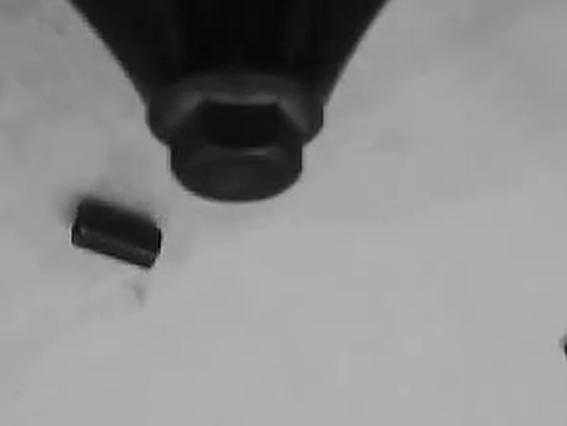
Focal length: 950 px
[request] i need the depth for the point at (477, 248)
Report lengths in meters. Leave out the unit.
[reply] 0.411
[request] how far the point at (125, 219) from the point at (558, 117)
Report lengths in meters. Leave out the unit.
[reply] 0.176
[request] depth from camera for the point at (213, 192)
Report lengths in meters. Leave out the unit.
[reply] 0.115
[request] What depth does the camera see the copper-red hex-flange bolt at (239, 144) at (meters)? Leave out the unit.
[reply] 0.107
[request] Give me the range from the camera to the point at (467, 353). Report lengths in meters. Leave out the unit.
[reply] 0.438
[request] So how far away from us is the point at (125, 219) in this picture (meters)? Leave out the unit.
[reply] 0.370
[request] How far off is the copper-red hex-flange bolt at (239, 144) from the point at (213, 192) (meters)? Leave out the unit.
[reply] 0.010
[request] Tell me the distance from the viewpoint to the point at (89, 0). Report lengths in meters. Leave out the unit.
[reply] 0.091
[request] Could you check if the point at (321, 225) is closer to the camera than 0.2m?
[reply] no
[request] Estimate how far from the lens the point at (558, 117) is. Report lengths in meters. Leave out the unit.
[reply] 0.387
